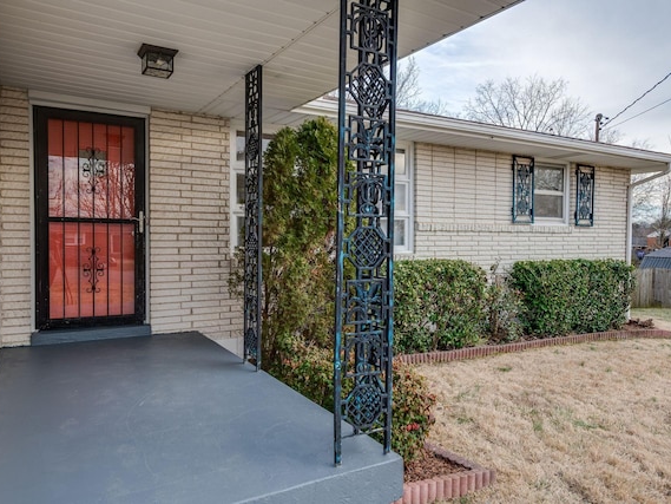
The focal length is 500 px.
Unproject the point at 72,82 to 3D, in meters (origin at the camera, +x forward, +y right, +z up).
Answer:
(4.27, -2.24, 1.45)

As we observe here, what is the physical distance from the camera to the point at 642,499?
291 centimetres

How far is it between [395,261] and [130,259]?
3.26 meters

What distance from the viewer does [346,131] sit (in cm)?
252

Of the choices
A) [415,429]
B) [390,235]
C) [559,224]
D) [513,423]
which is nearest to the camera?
[390,235]

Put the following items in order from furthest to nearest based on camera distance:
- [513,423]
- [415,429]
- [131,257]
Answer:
1. [131,257]
2. [513,423]
3. [415,429]

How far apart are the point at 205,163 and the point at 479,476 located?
3978 millimetres

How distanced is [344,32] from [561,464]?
307 centimetres

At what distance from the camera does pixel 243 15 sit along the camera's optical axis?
3.03 meters

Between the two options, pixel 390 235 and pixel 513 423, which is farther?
pixel 513 423

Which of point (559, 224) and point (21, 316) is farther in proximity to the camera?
point (559, 224)

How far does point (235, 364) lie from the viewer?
4.13 m

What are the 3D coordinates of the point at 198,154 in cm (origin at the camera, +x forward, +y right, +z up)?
(530, -145, 104)

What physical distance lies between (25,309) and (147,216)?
1366mm

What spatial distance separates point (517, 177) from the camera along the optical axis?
806cm

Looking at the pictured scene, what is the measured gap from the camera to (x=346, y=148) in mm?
2361

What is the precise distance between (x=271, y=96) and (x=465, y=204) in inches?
153

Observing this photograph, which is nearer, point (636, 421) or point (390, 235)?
point (390, 235)

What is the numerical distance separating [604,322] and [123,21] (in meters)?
8.33

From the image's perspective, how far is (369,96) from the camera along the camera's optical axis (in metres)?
2.44

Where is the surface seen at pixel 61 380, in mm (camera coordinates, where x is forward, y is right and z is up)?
(3544, -1933, -909)

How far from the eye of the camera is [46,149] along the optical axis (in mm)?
4620

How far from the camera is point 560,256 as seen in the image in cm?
863
